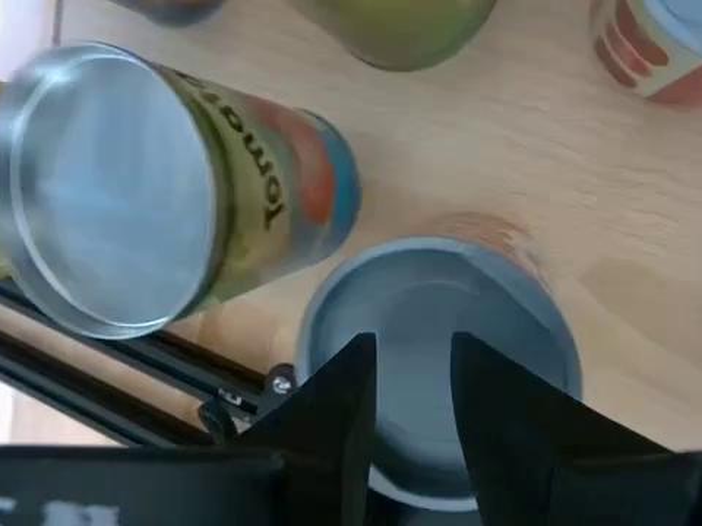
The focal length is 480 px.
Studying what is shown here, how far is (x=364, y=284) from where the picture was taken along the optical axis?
12.1 centimetres

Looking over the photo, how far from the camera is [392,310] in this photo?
0.12m

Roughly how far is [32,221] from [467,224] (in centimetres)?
13.2

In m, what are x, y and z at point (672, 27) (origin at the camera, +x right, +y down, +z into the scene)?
(0.071, -0.052, 0.102)

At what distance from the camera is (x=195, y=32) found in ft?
0.67

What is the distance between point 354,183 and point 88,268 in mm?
100

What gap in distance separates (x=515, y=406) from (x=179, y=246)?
0.08 m

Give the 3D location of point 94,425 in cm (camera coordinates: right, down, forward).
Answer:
(-15.6, 9.9, 29.0)

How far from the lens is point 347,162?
0.18 meters

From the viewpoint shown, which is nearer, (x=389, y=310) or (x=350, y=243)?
(x=389, y=310)

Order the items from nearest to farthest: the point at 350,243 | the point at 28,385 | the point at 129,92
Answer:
1. the point at 129,92
2. the point at 350,243
3. the point at 28,385

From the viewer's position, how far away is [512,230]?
0.563ft

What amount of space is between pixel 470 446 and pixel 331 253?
0.394 ft

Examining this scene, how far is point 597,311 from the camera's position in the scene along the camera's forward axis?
0.17 metres

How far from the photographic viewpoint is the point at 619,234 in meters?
0.16

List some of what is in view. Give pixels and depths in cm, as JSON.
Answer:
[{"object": "blue-grey-topped can", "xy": [509, 316], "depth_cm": 11.4}, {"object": "silvery-topped tomato can", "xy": [107, 184], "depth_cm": 11.0}]

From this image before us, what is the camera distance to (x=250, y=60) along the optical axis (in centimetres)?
19.6

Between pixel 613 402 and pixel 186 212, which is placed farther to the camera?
pixel 613 402
